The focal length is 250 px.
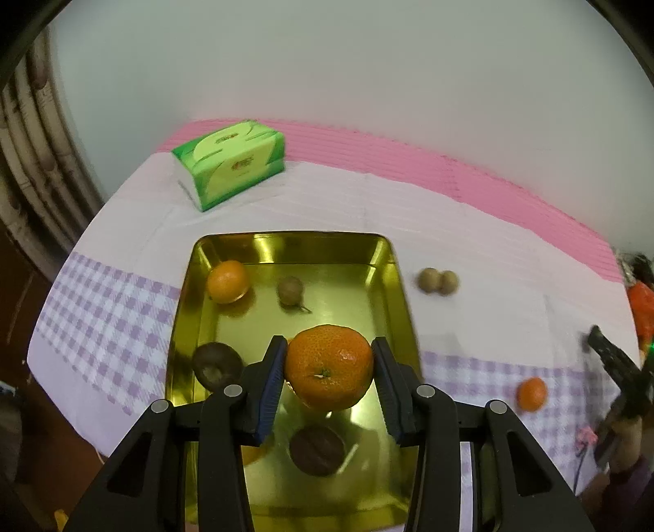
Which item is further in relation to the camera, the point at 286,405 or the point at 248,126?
the point at 248,126

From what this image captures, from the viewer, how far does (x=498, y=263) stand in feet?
0.939

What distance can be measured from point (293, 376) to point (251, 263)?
0.161 metres

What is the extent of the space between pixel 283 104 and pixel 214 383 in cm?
48.4

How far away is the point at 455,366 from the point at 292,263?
0.191m

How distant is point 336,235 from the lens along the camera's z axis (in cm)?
21.6

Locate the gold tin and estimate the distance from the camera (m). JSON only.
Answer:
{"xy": [392, 286], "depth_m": 0.210}

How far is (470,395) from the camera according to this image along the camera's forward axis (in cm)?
19.3

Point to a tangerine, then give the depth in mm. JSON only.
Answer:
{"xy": [329, 368], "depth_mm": 99}

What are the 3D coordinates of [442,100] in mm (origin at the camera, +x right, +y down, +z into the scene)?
(204, -317, 333)

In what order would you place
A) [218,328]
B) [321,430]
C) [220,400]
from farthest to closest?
1. [218,328]
2. [321,430]
3. [220,400]

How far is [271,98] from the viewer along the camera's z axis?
39.4cm

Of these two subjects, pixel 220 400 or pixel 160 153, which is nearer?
pixel 220 400

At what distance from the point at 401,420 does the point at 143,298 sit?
0.258 metres

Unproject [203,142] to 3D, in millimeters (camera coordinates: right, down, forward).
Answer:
(-162, -174, 263)

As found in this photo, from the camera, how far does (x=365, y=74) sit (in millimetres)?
329

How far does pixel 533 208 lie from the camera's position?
385 mm

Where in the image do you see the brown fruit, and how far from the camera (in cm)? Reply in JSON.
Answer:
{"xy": [316, 450], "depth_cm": 14.2}

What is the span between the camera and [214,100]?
0.401 m

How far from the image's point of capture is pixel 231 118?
43.7 cm
